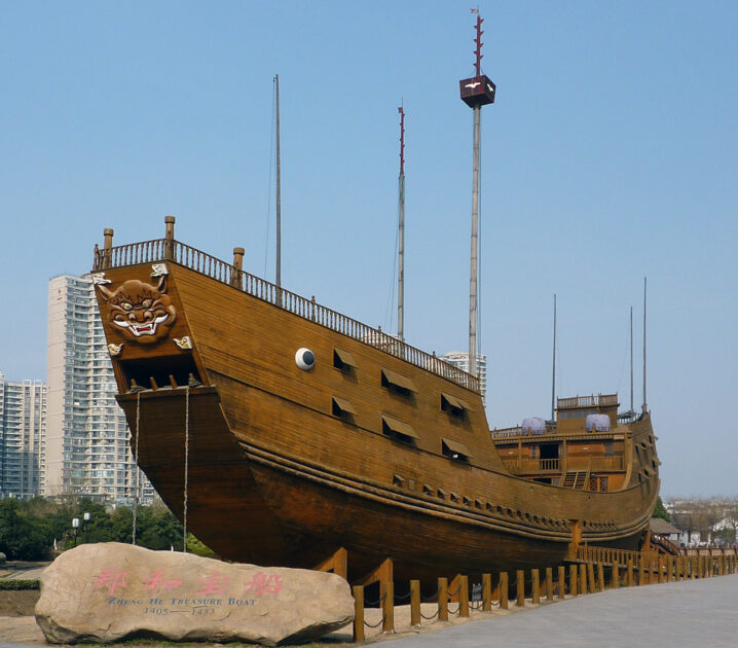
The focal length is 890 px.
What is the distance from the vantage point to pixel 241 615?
1354 centimetres

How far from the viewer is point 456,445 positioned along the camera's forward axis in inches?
851

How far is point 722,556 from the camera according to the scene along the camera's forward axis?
34.1 metres

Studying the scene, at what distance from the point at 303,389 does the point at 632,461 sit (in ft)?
60.8

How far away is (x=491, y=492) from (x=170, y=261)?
36.9 feet

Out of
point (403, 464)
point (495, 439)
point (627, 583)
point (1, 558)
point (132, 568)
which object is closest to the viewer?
point (132, 568)

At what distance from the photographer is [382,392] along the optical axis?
773 inches

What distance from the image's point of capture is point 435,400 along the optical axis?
21.6m

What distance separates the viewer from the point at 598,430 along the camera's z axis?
107 ft

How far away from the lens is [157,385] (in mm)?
17234

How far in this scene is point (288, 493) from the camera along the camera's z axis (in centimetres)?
1662

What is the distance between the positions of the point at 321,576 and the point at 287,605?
0.83m

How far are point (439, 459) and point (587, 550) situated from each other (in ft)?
29.1

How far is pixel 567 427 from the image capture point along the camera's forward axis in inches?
1351

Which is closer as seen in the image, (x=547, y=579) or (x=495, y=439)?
(x=547, y=579)

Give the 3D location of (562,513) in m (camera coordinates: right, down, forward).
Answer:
(5.77, 5.64, 26.44)

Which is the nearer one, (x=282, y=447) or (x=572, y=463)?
(x=282, y=447)

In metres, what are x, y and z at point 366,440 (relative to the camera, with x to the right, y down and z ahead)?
(-0.05, 2.43, 18.48)

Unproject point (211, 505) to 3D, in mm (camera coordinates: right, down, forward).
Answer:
(-3022, 3475, 17016)

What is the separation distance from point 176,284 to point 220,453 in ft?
10.3

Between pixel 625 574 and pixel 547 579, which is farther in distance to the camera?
pixel 625 574

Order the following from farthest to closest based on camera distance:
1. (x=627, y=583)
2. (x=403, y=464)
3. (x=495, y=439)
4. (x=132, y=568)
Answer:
1. (x=495, y=439)
2. (x=627, y=583)
3. (x=403, y=464)
4. (x=132, y=568)

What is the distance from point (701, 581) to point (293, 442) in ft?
53.5
